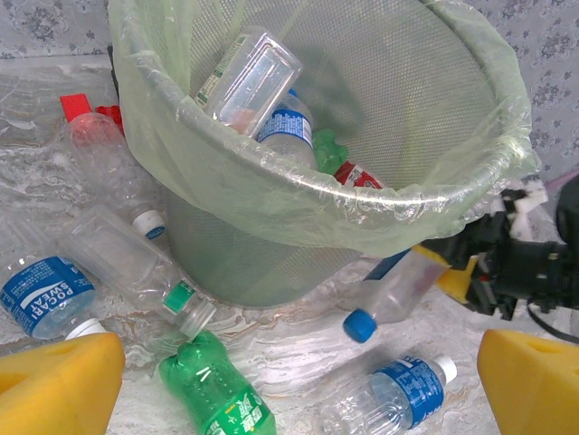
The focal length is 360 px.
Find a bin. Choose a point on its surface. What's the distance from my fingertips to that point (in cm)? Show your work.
Where the fingertips would meet: at (298, 351), depth ≈ 9.3 cm
Bin: at (414, 81), depth ≈ 33.4 cm
Ahead = object depth - fingertip depth = 33.4 - 9.3 = 24.1 cm
Right of the fingertips ≈ 11.3 cm
Down from the fingertips ≈ -16.4 cm
Distance = √(ahead² + right² + down²) = √(24.1² + 11.3² + (-16.4)²) = 31.3 cm
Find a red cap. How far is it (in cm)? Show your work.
Pixel: (75, 104)
Edges: (63, 109), (88, 101)
Size in the image = √((88 - 63)² + (109 - 101)²) = 26 px
Physical size ≈ 3.1 cm
Depth = focal length · physical size / size in the image = 360 · 3.1 / 26 = 42.9 cm
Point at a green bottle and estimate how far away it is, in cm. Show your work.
Pixel: (223, 405)
Edges: (191, 416), (244, 378)
Size in the image = √((244 - 191)² + (416 - 378)²) = 65 px
Physical size ≈ 5.6 cm
Depth = focal length · physical size / size in the image = 360 · 5.6 / 65 = 31.0 cm
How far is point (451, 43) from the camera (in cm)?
29.4
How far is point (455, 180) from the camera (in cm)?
20.2
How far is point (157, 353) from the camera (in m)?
0.362
